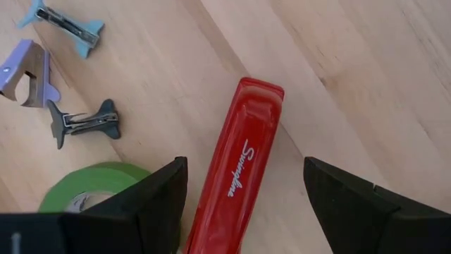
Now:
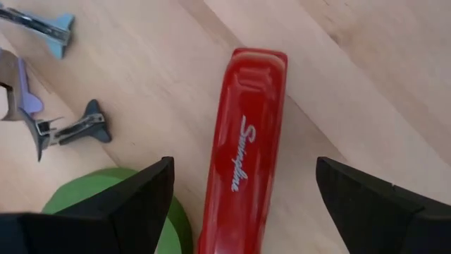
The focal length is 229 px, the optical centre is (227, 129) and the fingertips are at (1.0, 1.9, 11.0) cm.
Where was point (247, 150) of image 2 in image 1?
[245, 166]
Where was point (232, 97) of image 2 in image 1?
[239, 123]
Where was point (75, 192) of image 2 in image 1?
[81, 181]
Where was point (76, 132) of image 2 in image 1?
[89, 126]
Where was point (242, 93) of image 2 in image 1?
[248, 121]
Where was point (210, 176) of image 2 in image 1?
[208, 181]
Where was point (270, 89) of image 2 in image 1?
[269, 120]
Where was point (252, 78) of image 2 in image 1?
[257, 110]
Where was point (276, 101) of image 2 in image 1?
[273, 130]
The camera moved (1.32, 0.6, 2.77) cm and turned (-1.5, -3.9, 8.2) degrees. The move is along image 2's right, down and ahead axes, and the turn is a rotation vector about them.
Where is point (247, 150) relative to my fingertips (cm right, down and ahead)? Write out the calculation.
Match in image 1: (245, 166)
Lens distortion: small
With the camera's turn undone = (245, 166) rotated by (1.5, 3.9, -8.2) degrees = (265, 156)
Shift in x = 265 - 247 = 18 px
Pixels from centre = 265 - 227 = 38 px
Depth = (focal length · move right - pixels from centre · move ahead) / shift = (229 · 1.32 - 38 · 2.77) / 18 = (302.28 - 105.26) / 18 = 197.02 / 18 = 10.9 cm
Right of the camera = (x - centre x) · depth / focal length = (247 - 227) · 10.9 / 229 = 1.0 cm
Down from the camera = (y - centre y) · depth / focal length = (150 - 129) · 10.9 / 229 = 1.0 cm
From the fingertips = (right, down, depth) - fingertips = (1.0, 1.0, 10.9) - (1.0, 1.9, 11.0) = (0.0, -0.9, -0.1) cm
Would closing now pinch that exact spot? yes
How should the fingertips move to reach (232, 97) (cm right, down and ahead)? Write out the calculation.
Match in image 1: (239, 123)
Lens distortion: small
With the camera's turn undone = (239, 123) rotated by (1.5, 3.9, -8.2) degrees = (253, 114)
Shift in x = 253 - 232 = 21 px
Pixels from centre = 253 - 227 = 26 px
Depth = (focal length · move right - pixels from centre · move ahead) / shift = (229 · 1.32 - 26 · 2.77) / 21 = (302.28 - 72.02) / 21 = 230.26 / 21 = 11.0 cm
Right of the camera = (x - centre x) · depth / focal length = (232 - 227) · 11.0 / 229 = 0.2 cm
Down from the camera = (y - centre y) · depth / focal length = (97 - 129) · 11.0 / 229 = -1.5 cm
From the fingertips = (right, down, depth) - fingertips = (0.2, -1.5, 11.0) - (1.0, 1.9, 11.0) = (-0.8, -3.4, 0.0) cm
Would closing now pinch that exact spot? no
